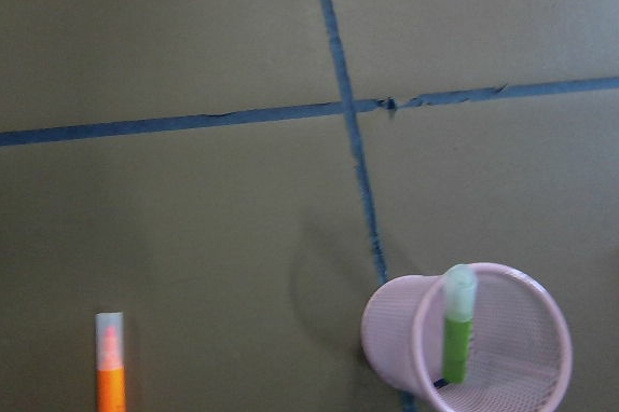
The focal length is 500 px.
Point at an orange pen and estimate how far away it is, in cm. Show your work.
Position in the image: (112, 406)
Edges: (96, 384), (125, 384)
Apparent size = 125 - 96 = 29 px
Physical size ≈ 1.8 cm
Depth = focal length · physical size / apparent size = 500 · 1.8 / 29 = 31.0 cm
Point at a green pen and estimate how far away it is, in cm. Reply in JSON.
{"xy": [455, 327], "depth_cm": 28.5}
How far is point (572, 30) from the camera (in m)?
0.430
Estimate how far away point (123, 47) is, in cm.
37.3
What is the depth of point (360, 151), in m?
0.382
